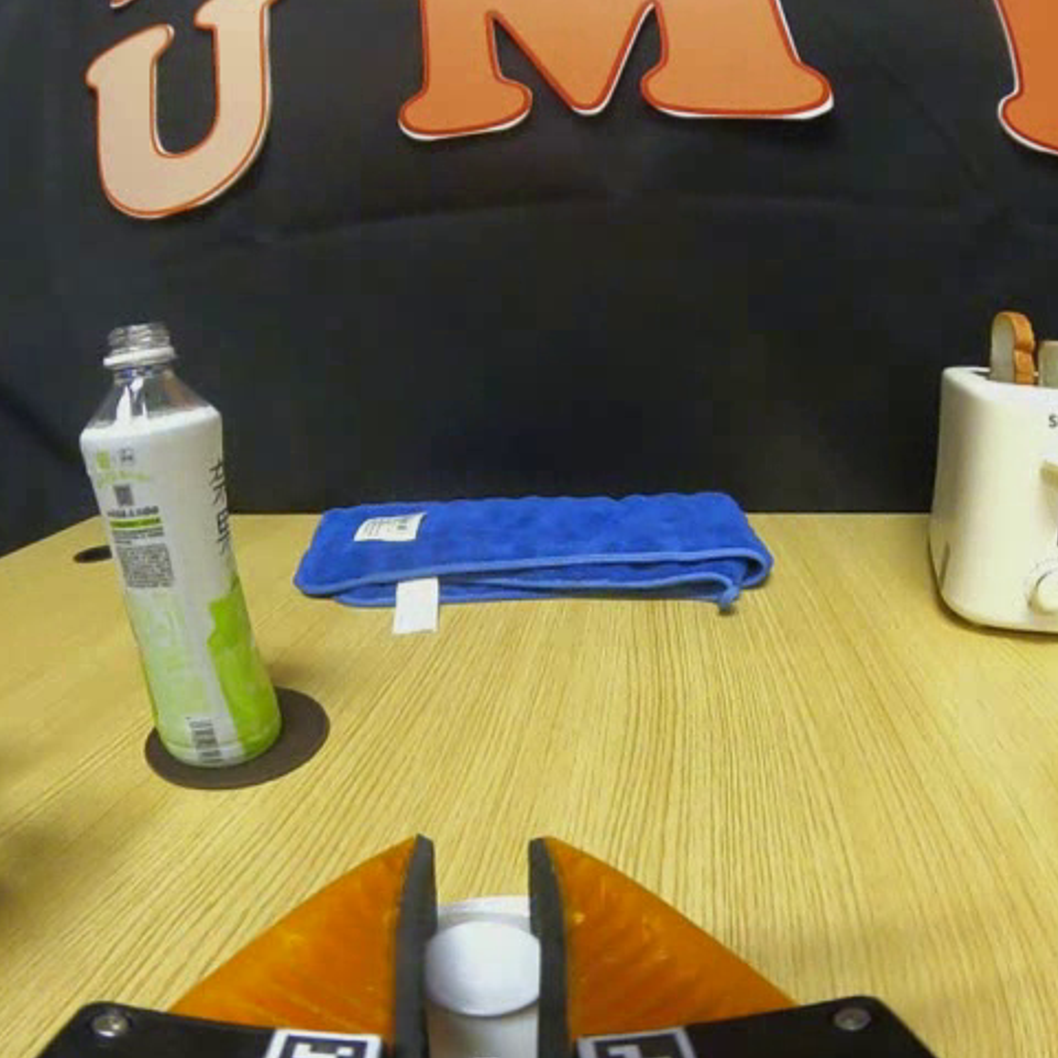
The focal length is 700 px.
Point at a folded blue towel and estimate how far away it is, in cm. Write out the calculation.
Location: (533, 550)
Opposite edges: (295, 575), (765, 545)
Span in the image = √((765 − 295)² + (575 − 545)²) = 471 px
True span ≈ 36.2 cm
Distance from the camera = focal length × true span / span in the image = 700 × 36.2 / 471 = 53.8 cm
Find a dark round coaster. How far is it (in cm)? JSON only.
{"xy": [295, 735], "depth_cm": 32.6}
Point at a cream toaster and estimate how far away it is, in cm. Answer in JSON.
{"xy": [1043, 498], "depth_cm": 30.1}
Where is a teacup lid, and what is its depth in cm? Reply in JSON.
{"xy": [485, 968], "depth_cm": 10.3}
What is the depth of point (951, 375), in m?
0.40
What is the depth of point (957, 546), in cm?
36.4
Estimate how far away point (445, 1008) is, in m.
0.09
